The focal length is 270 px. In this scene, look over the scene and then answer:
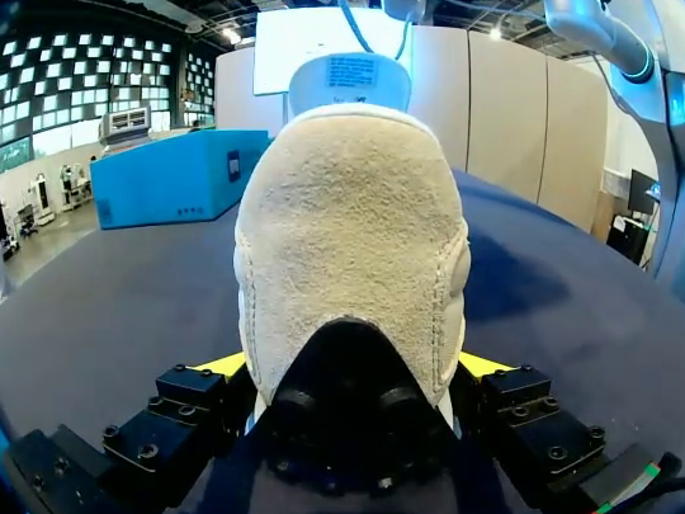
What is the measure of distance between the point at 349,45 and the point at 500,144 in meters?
1.459

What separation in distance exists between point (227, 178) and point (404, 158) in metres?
0.436

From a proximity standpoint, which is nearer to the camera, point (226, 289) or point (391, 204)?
point (391, 204)

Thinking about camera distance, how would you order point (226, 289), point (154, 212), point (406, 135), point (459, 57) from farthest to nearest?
1. point (459, 57)
2. point (154, 212)
3. point (226, 289)
4. point (406, 135)

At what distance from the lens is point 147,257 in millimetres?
269

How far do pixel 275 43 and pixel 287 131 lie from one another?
6.119 feet

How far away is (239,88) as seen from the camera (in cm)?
210.0

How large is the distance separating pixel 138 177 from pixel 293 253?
454mm

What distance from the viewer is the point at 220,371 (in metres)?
0.085

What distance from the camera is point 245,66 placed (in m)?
1.996

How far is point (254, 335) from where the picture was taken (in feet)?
0.234

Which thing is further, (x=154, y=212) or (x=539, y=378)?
(x=154, y=212)

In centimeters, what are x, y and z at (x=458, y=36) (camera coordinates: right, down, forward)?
(93.6, -183.4, 150.0)

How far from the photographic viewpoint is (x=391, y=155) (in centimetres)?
6.0

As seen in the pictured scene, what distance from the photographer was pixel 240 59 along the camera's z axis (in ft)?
6.453

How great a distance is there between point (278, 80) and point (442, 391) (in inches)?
71.98

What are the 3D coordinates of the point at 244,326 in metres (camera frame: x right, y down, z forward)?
(-0.029, 0.021, 0.075)

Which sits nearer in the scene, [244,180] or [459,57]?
[244,180]

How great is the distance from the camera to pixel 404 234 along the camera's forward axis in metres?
0.064

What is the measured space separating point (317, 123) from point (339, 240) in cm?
3.0

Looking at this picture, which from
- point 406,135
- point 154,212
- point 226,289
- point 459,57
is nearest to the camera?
point 406,135

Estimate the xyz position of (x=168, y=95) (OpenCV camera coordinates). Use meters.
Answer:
(-4.129, -3.698, 4.421)

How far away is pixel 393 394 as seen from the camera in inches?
2.39
